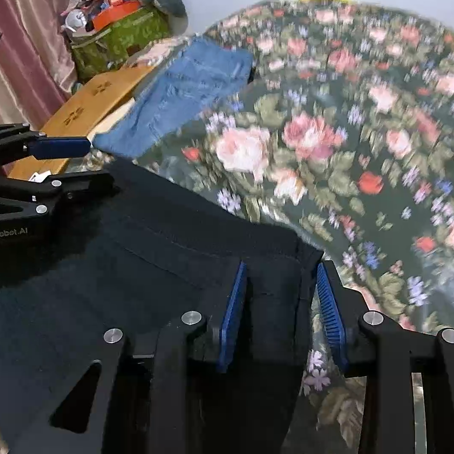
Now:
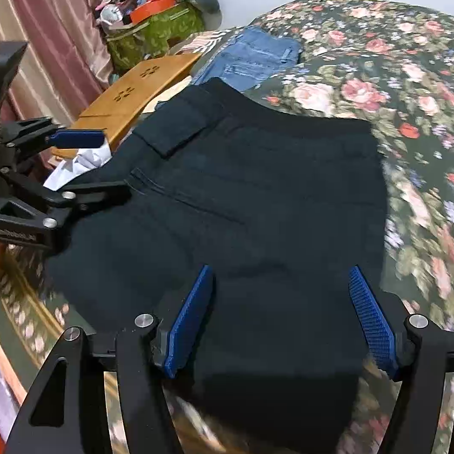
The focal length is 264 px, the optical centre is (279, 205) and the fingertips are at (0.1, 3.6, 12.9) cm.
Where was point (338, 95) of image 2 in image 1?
[276, 141]
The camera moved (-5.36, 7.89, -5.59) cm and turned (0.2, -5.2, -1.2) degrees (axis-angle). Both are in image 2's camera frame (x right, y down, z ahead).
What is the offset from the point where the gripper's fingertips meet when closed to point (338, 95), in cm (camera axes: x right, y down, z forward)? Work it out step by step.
Same point in image 1: (276, 141)
Lens distortion: too large to triangulate
Estimated depth: about 31.0 cm
Right of the camera: about 7.5 cm
Down from the camera: about -14.0 cm
Offset = (right, down, depth) - fingertips = (7.5, -14.0, 31.0) - (0.1, 3.6, 12.9) = (7.4, -17.6, 18.1) cm
Is that point where the fingertips would close? no
